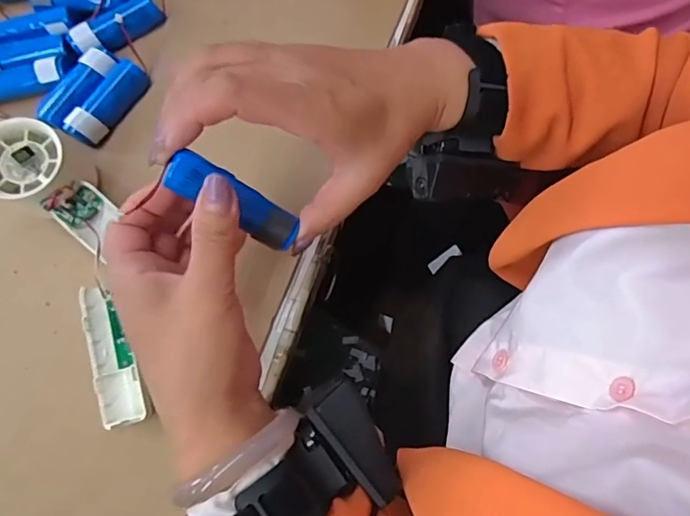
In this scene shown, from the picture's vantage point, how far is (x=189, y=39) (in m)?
0.453

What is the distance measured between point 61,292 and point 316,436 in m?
0.234

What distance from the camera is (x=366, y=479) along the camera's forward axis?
275 mm

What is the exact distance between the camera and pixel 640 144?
245 millimetres

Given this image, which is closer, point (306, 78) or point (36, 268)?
point (306, 78)

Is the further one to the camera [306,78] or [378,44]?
[378,44]

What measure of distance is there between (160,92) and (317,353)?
74.9cm

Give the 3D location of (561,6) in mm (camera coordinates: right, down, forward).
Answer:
(187, -216, 417)

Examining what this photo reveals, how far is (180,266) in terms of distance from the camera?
0.984ft

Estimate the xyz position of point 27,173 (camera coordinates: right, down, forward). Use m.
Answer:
(-0.213, -0.058, 0.378)

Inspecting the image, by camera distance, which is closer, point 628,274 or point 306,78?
point 628,274

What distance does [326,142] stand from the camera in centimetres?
26.4

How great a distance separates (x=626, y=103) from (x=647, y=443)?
0.684ft

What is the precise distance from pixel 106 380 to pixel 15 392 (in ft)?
0.224

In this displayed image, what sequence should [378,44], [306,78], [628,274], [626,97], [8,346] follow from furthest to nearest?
1. [378,44]
2. [8,346]
3. [626,97]
4. [306,78]
5. [628,274]

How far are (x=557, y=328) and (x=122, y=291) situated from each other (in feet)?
0.703

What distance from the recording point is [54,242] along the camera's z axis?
0.406 m

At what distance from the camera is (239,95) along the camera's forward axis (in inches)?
9.25

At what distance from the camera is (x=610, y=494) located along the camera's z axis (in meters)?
0.181

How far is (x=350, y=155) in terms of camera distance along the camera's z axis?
10.70 inches

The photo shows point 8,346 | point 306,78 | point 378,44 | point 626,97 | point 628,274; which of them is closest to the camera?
point 628,274

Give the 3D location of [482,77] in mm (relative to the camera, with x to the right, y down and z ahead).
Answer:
(79, -103, 281)

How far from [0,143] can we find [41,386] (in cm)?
16.7
